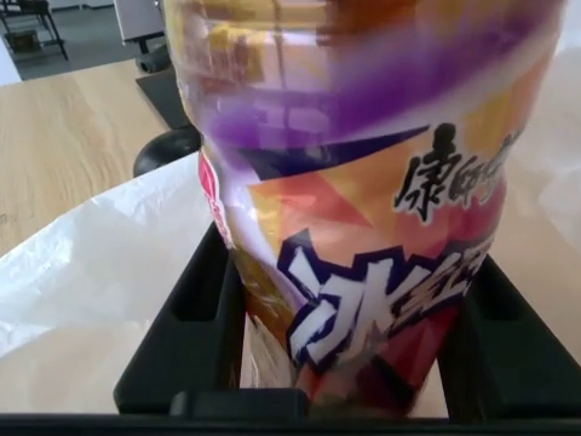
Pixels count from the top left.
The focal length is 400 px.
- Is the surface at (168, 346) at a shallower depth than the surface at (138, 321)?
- yes
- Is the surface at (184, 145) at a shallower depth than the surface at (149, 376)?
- no
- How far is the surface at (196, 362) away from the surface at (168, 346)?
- 0.7 cm
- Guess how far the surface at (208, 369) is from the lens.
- 6.9 cm
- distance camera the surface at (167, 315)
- 8.0 cm
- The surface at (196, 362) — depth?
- 7.0 cm
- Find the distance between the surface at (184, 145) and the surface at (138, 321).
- 14.1 cm
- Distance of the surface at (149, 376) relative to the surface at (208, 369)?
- 1.0 cm
